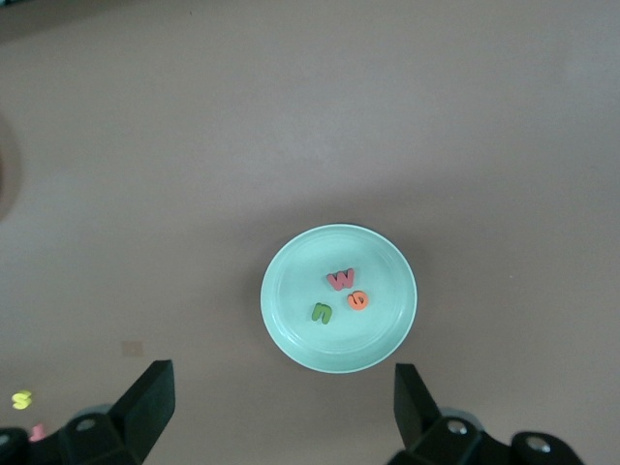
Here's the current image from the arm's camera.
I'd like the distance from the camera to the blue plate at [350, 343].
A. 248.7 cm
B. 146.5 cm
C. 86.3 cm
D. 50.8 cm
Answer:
D
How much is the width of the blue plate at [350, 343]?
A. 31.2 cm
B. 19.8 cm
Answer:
B
